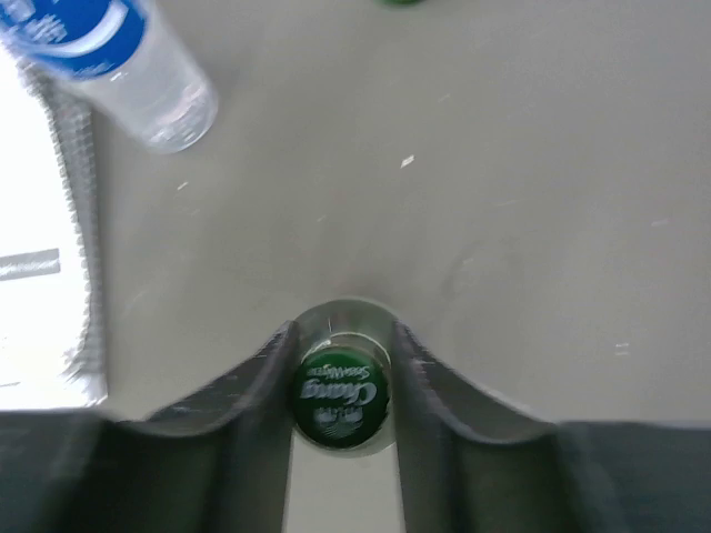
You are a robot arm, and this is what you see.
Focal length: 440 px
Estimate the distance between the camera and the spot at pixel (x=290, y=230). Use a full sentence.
The range from the camera to the spot at pixel (x=290, y=230) is 11.5 in.

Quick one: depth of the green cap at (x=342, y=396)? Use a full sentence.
Seen from the camera, the green cap at (x=342, y=396) lies at a depth of 4.5 in.

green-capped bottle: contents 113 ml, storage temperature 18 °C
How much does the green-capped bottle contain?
The green-capped bottle contains 113 ml.

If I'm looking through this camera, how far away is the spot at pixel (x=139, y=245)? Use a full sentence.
The depth of the spot at pixel (x=139, y=245) is 11.7 in.

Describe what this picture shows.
A dark two-fingered gripper is around a clear bottle with a green cap on a grey surface, with a clear bottle with a blue label and a white and grey item at the left and a bit of something green at the top edge.

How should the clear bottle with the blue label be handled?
Grip it gently so it isn't crushed

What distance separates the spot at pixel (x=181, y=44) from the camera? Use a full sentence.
The spot at pixel (x=181, y=44) lies at roughly 12.4 in from the camera.

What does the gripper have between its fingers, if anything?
A bottle with a green cap

